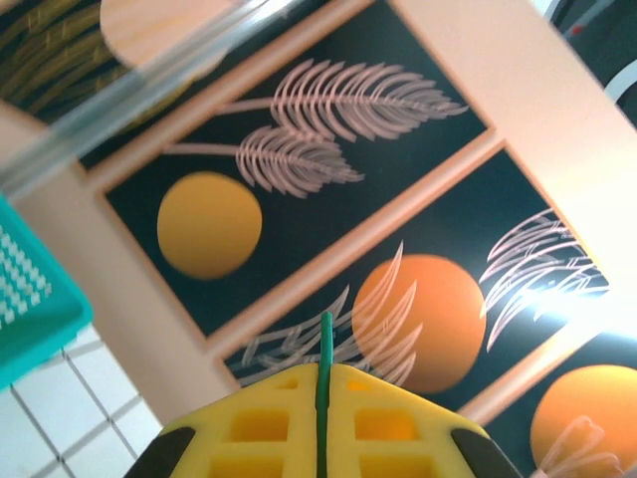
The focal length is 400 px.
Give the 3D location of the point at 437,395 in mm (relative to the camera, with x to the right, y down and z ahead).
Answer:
(203, 260, 658)

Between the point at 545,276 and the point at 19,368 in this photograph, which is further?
the point at 545,276

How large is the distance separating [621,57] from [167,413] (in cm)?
260.3

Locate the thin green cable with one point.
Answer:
(325,344)

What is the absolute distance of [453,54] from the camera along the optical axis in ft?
2.274

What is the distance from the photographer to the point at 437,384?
2.164 ft

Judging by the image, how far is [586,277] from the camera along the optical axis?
26.51 inches

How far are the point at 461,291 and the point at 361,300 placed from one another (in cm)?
17.1

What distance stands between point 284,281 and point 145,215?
0.262m

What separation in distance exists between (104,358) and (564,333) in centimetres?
74.1

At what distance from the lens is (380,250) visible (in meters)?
0.672

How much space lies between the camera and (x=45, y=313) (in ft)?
1.302

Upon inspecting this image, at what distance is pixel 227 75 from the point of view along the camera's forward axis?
688 mm

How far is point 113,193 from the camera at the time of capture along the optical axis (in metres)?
0.671

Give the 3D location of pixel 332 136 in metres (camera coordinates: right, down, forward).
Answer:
(0.028, -0.181, 0.684)

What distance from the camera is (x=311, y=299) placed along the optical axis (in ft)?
2.186

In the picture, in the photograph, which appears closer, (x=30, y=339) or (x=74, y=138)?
(x=30, y=339)
